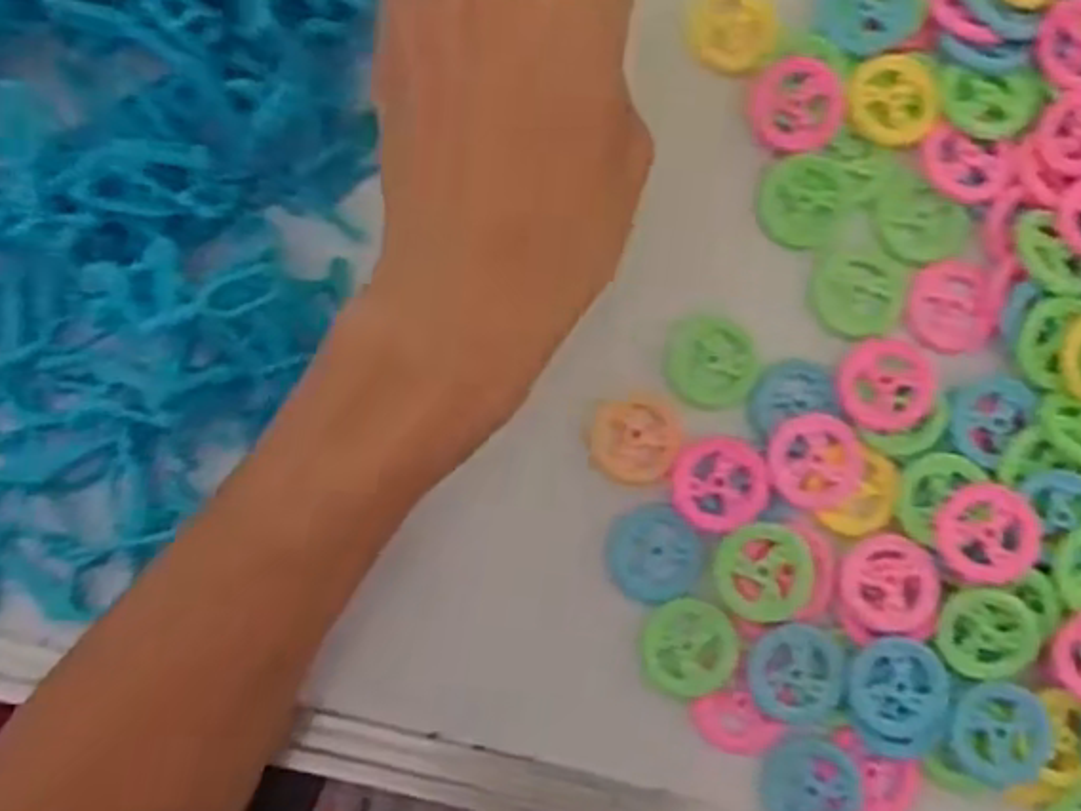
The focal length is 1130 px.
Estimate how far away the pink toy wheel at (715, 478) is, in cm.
35.3
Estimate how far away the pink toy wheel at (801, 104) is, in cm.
36.3
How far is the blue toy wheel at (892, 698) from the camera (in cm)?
34.2
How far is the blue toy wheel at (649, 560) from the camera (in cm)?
35.4
